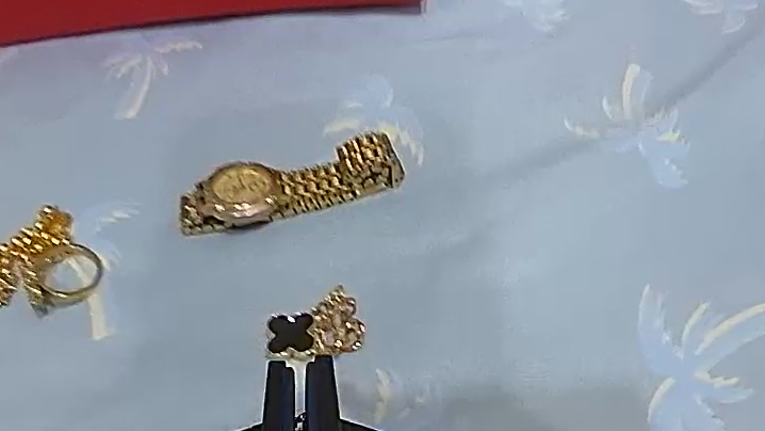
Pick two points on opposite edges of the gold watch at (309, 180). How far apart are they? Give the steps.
Real span ~ 6.5 cm
Edges: (180, 209), (399, 160)
Span in the image = sqrt((399 - 180)**2 + (209 - 160)**2) = 224 px
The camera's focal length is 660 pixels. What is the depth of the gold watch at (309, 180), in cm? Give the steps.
Depth = focal length * real span / span in the image = 660 * 6.5 / 224 = 19.2 cm
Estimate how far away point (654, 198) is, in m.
0.167
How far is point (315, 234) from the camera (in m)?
0.182
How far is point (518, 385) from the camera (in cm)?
14.2
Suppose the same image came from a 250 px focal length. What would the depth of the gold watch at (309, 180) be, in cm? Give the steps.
Depth = focal length * real span / span in the image = 250 * 6.5 / 224 = 7.3 cm
